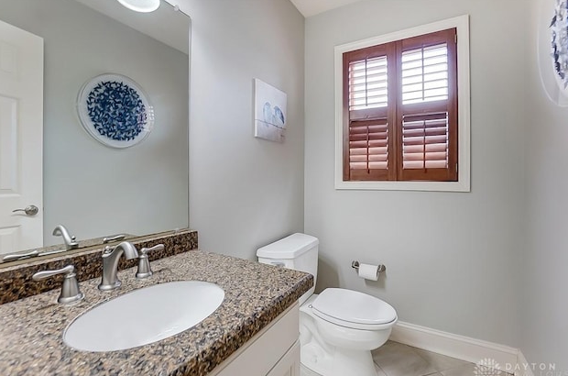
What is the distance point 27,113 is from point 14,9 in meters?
0.29

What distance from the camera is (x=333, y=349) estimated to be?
157cm

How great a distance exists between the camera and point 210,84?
1336 mm

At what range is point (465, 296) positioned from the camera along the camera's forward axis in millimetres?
1736

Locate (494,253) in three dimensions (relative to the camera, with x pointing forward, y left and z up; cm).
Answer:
(166, -132, -41)

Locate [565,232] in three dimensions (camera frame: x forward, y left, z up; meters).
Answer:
(1.10, -1.17, -0.18)

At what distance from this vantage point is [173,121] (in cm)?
119

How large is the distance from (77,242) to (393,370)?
1.83 meters

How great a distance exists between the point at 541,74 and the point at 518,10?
56 centimetres

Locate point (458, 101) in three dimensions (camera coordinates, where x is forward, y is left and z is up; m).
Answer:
(1.73, -1.15, 0.57)

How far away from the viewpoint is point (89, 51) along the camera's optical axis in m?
0.90

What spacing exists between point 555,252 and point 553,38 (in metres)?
0.94

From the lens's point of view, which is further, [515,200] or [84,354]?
[515,200]

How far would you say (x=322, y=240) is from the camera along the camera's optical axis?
222 cm

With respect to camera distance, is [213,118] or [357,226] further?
[357,226]

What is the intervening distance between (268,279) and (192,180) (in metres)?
0.64

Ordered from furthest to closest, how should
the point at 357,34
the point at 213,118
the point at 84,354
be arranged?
the point at 357,34 > the point at 213,118 > the point at 84,354

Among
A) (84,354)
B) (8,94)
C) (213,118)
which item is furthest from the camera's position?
(213,118)

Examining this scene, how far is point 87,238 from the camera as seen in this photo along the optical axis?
0.91 meters

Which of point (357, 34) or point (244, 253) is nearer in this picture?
point (244, 253)

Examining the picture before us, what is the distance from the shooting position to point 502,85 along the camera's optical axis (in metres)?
1.63

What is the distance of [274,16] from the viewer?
6.10ft

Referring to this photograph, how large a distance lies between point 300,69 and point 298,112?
37 cm
